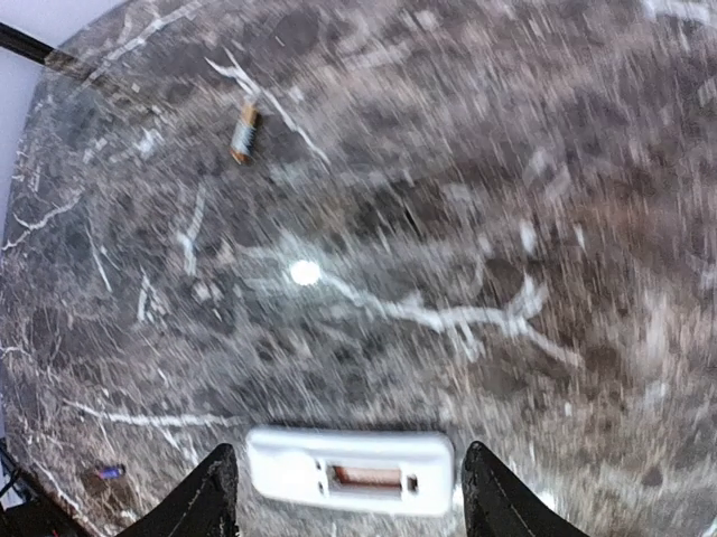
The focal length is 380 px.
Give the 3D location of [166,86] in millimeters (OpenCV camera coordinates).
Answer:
(-174, -175, 310)

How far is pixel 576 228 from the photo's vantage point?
186 mm

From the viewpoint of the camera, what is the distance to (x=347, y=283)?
23.1 cm

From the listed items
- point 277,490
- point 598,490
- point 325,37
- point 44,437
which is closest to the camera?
point 598,490

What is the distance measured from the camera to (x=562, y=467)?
0.578 feet

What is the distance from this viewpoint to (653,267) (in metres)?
0.168

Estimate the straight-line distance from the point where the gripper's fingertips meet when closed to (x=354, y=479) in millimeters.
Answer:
132

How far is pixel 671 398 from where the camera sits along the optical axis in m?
0.156

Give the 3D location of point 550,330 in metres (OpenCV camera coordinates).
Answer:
(0.110, 0.033, 0.187)

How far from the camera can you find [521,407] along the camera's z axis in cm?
18.9

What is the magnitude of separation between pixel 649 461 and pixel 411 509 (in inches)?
5.72

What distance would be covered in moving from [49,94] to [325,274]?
559 mm

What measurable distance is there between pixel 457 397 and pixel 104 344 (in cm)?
31.6

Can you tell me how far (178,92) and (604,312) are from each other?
0.371m

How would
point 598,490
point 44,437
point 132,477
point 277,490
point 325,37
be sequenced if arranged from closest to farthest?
point 598,490 → point 277,490 → point 325,37 → point 132,477 → point 44,437

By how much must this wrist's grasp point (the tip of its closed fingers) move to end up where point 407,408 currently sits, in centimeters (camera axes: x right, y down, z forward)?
(3.4, 2.9, 11.8)

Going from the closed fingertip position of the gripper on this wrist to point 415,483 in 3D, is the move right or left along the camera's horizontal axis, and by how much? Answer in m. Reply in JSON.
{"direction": "right", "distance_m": 0.037}

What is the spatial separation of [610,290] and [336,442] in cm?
17.9

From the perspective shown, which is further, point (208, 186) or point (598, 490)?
point (208, 186)

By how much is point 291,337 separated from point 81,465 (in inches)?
13.44

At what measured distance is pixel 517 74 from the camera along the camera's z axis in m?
0.202

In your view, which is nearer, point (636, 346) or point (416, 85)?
point (636, 346)

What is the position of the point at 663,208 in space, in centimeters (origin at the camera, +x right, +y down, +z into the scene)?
(18.1, -3.5, 16.6)

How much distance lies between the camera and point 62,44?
44.3cm

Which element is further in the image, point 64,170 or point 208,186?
point 64,170

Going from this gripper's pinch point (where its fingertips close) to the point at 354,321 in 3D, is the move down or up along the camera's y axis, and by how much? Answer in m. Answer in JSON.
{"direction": "up", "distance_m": 0.021}

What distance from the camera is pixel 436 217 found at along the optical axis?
215mm
